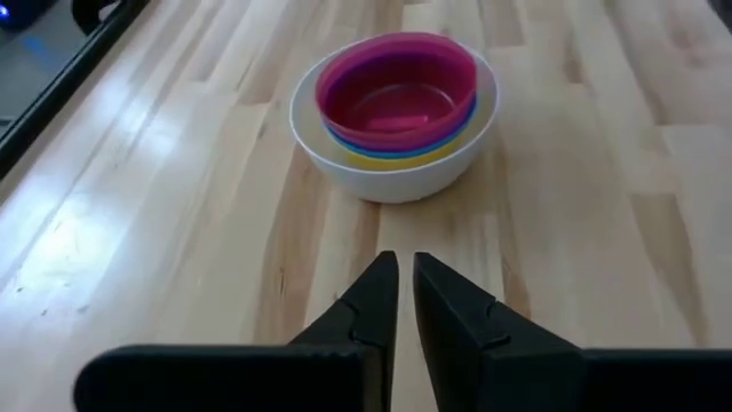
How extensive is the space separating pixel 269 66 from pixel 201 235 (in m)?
0.233

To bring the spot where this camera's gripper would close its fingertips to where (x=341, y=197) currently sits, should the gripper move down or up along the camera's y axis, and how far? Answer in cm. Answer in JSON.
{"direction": "up", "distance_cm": 3.0}

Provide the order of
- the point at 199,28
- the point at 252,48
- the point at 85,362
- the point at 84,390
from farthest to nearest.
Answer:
the point at 199,28 > the point at 252,48 > the point at 85,362 > the point at 84,390

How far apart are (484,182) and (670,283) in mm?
140

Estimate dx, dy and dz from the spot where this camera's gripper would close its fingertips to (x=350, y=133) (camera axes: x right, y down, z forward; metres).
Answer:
(-0.023, -0.071, 0.143)

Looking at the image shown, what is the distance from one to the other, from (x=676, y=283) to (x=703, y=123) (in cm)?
15.9

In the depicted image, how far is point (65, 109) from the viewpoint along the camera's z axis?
18.06 inches

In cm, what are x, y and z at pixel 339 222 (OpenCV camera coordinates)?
(-2.4, 1.0, 30.1)

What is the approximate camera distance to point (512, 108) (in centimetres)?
34.6

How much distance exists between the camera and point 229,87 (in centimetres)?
43.1

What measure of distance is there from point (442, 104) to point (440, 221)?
0.098 meters

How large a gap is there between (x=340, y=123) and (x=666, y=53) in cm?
33.0

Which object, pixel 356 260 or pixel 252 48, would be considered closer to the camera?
pixel 356 260

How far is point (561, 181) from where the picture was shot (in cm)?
29.4

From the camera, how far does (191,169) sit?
1.187 ft

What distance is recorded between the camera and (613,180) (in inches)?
11.31

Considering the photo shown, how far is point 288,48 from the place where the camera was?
18.08 inches

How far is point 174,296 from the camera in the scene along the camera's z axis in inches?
11.21

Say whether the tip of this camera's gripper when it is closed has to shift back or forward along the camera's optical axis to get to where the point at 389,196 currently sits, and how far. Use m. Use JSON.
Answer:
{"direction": "forward", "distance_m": 0.169}

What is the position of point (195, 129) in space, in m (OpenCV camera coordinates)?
(-0.187, -0.086, 0.396)

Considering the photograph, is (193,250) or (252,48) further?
(252,48)

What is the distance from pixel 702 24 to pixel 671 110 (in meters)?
0.141

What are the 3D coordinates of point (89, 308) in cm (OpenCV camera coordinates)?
(-22.1, 7.8, 29.0)

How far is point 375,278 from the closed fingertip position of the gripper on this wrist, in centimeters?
2.6

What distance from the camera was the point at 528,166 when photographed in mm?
306

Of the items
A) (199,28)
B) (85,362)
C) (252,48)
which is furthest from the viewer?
(199,28)
